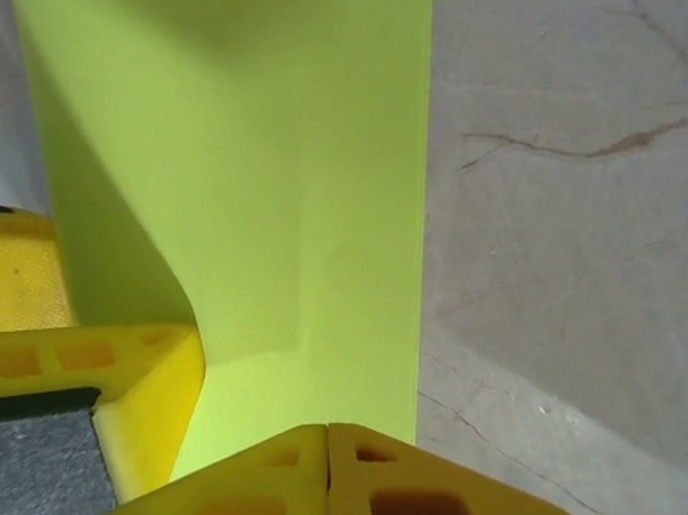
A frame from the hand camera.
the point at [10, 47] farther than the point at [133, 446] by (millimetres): 58
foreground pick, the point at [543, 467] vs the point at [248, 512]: point at [248, 512]
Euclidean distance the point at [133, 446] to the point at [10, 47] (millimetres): 122
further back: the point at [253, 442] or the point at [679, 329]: point at [253, 442]
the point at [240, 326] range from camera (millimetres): 136
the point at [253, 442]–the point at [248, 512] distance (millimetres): 76
